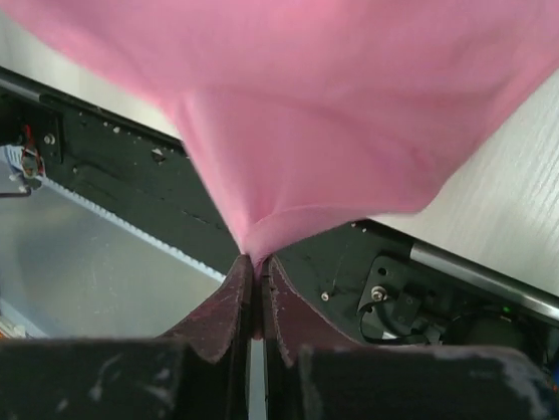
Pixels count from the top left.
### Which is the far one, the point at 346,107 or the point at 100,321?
the point at 100,321

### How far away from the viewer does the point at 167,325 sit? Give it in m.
0.518 m

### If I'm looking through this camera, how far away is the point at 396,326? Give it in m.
0.332 m

